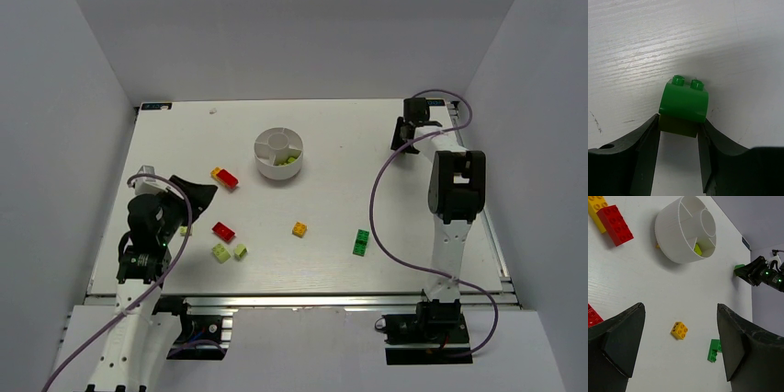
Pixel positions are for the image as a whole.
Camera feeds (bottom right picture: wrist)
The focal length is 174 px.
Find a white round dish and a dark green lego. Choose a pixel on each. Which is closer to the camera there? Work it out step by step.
White round dish: pixel (674, 234), depth ≈ 35.6 cm
Dark green lego: pixel (739, 266), depth ≈ 75.3 cm
Depths: 35.6 < 75.3
Closer to the camera: white round dish
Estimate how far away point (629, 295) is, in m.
0.342
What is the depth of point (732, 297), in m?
0.702
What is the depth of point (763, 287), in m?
0.917
